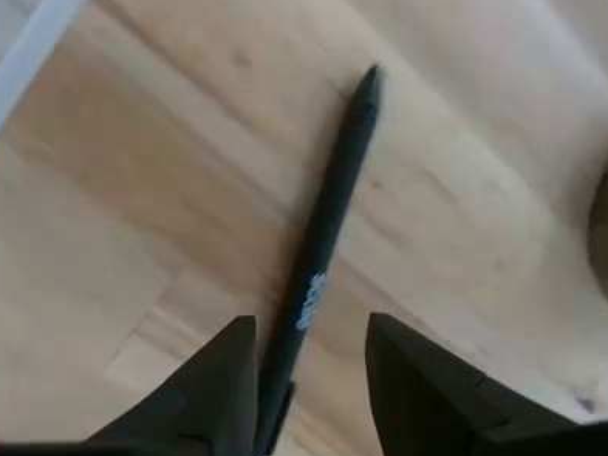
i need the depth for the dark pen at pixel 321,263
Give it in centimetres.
16.0 centimetres
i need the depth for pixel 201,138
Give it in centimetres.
14.7 centimetres
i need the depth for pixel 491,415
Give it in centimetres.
6.3 centimetres
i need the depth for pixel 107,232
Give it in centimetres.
14.4 centimetres
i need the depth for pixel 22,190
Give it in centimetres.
13.5 centimetres
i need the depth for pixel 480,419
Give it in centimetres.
6.2 centimetres
